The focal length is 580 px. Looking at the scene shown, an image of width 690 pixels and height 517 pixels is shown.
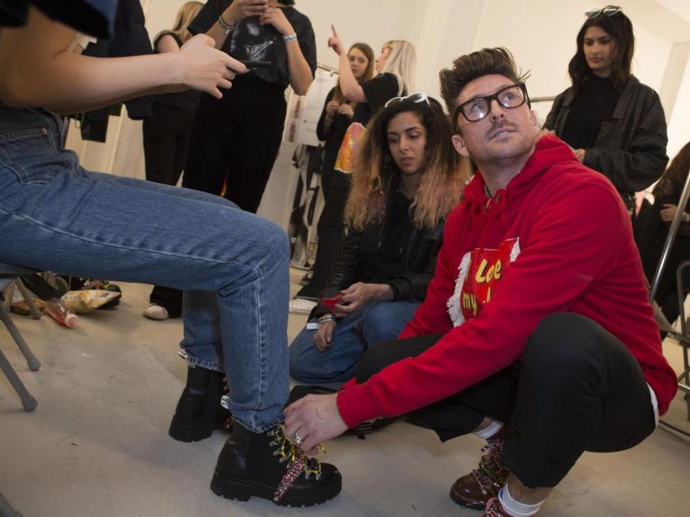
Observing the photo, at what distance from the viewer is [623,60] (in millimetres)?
2219

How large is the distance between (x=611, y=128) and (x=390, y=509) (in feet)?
5.67

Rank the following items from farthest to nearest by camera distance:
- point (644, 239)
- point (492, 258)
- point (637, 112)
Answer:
point (644, 239) → point (637, 112) → point (492, 258)

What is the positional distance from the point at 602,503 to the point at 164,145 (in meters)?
2.50

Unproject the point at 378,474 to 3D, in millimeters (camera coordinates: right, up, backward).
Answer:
(82, -522, -1398)

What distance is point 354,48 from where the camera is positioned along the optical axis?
3734 mm

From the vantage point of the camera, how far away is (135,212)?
2.91 feet

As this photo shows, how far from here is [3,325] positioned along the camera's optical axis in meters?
1.90

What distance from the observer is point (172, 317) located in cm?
241

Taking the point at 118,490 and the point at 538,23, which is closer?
the point at 118,490

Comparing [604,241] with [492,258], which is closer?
[604,241]

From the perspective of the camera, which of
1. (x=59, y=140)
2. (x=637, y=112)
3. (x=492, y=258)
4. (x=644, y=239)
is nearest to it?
(x=59, y=140)

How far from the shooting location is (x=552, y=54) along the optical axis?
5404 millimetres

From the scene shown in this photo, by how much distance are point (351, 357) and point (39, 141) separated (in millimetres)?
1314

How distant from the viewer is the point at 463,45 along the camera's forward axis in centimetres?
445

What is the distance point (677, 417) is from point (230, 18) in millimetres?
2586

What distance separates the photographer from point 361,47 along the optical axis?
3.71 m

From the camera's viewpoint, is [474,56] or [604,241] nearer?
[604,241]

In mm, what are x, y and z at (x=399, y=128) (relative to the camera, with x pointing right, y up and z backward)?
(189, 454, -2012)

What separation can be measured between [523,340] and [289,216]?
3898 mm

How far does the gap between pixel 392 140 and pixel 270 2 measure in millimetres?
699

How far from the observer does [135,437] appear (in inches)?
52.8

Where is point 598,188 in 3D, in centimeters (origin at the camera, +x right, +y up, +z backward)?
(46, 13, -105)
